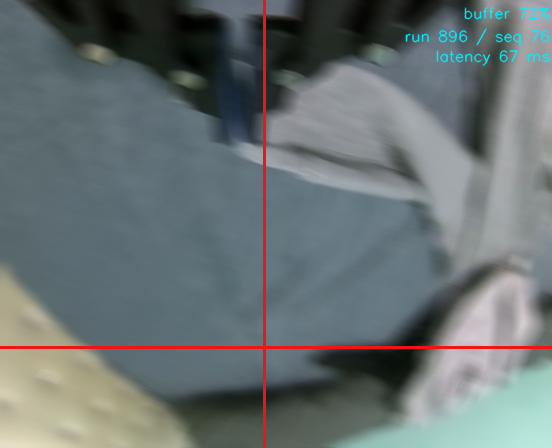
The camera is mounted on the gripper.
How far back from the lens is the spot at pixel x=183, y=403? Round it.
approximately 30 inches
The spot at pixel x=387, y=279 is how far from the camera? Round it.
approximately 20 inches
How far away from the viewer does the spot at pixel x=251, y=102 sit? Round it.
approximately 3 inches
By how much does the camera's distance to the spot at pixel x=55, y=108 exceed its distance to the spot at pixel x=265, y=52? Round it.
approximately 6 inches
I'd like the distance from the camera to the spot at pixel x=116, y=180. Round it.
approximately 12 inches
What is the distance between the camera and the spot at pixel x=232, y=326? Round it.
approximately 22 inches
